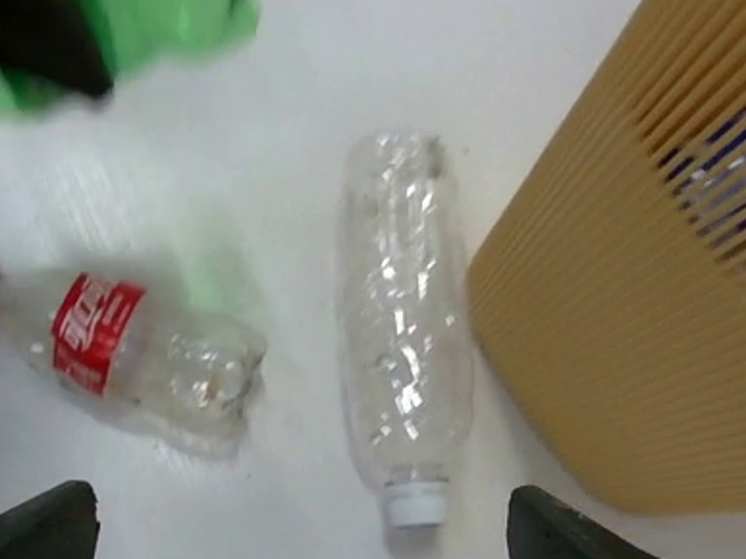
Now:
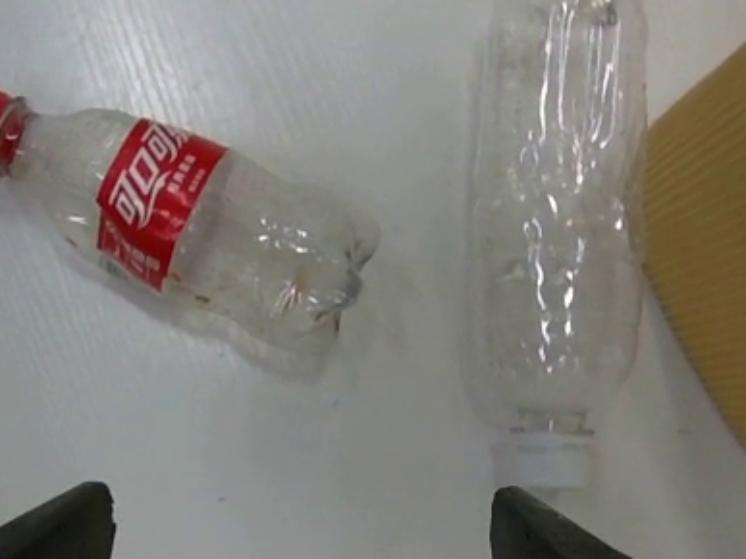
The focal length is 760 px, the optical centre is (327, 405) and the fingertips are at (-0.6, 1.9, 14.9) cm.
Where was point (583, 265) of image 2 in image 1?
[428, 354]
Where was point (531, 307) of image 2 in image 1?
[389, 389]
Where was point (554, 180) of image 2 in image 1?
[398, 294]
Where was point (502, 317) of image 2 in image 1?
[370, 398]
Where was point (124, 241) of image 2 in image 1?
[72, 362]
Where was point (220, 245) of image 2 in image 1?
[146, 359]
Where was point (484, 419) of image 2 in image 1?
[366, 478]
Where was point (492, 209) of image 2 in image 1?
[358, 319]
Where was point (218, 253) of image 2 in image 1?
[145, 365]
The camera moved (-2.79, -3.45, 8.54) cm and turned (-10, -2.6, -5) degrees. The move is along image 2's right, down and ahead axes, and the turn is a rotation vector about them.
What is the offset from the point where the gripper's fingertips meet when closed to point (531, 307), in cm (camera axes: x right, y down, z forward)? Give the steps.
In image 1: (389, 389)
Lens distortion: small
Without the rotation = (389, 389) rotated by (10, 2.6, 5) degrees = (432, 261)
Disparity in x = 432 − 531 = -99 px
Pixels from centre = 432 − 327 = 105 px
Depth = (focal length × move right − pixels from centre × move ahead) / disparity = (760 × (-2.79) − 105 × 8.54) / (-99) = (-2120.4 − 896.7) / (-99) = -3017.1 / (-99) = 30.5 cm
Right of the camera = (x − centre x) × depth / focal length = (531 − 327) × 30.5 / 760 = 8.2 cm
Down from the camera = (y − centre y) × depth / focal length = (307 − 405) × 30.5 / 760 = -3.9 cm
From the fingertips = (right, down, depth) − fingertips = (8.2, -3.9, 30.5) − (-0.6, 1.9, 14.9) = (8.8, -5.8, 15.6) cm
Between the fingers? no
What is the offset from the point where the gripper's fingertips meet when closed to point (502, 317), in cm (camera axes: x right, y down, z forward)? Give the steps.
In image 1: (370, 398)
Lens distortion: small
Without the rotation = (370, 398) rotated by (10, 2.6, 5) degrees = (412, 269)
Disparity in x = 412 − 502 = -90 px
Pixels from centre = 412 − 327 = 85 px
Depth = (focal length × move right − pixels from centre × move ahead) / disparity = (760 × (-2.79) − 85 × 8.54) / (-90) = (-2120.4 − 725.9) / (-90) = -2846.3 / (-90) = 31.6 cm
Right of the camera = (x − centre x) × depth / focal length = (502 − 327) × 31.6 / 760 = 7.3 cm
Down from the camera = (y − centre y) × depth / focal length = (317 − 405) × 31.6 / 760 = -3.7 cm
From the fingertips = (right, down, depth) − fingertips = (7.3, -3.7, 31.6) − (-0.6, 1.9, 14.9) = (7.9, -5.6, 16.7) cm
Between the fingers? no
